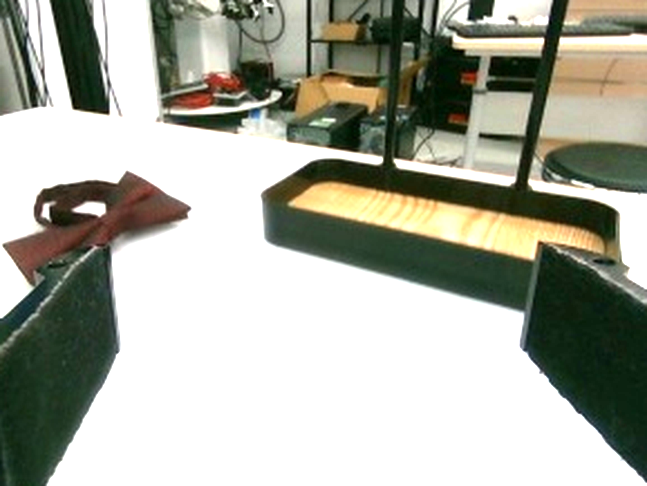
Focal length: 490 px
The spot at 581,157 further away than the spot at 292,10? No.
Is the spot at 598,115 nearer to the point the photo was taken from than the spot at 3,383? No.
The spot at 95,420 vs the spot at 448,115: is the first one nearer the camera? Yes.
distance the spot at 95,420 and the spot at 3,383 150 millimetres.
